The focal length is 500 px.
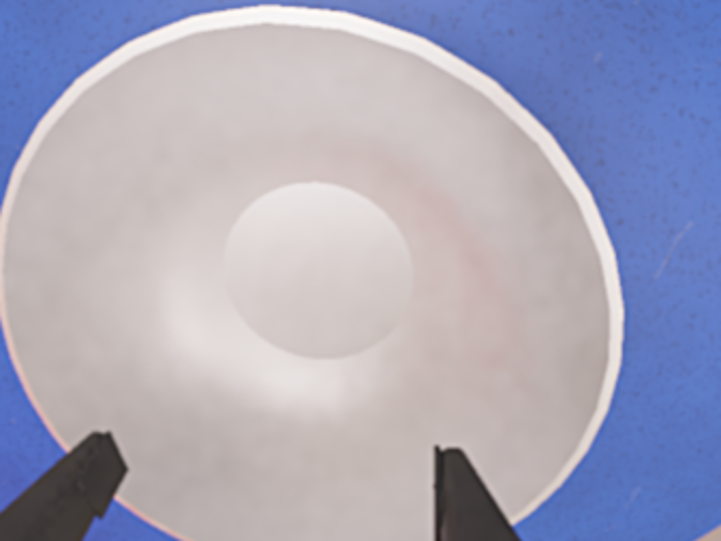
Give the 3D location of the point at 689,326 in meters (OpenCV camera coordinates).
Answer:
(0.145, 0.022, 0.186)

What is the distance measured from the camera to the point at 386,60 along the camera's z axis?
4.34 inches

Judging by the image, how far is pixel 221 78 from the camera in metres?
0.129

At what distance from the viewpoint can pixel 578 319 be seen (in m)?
0.131

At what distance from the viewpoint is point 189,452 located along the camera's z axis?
0.187 meters

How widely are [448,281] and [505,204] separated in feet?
0.155

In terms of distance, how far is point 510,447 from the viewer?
159mm

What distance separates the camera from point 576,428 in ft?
0.430

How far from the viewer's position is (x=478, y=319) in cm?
17.7

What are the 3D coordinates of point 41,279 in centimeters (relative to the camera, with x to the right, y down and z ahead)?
(-10.4, 0.0, 14.1)

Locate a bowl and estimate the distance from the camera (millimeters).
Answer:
(307, 287), 193 millimeters

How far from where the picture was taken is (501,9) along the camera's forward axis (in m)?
0.148
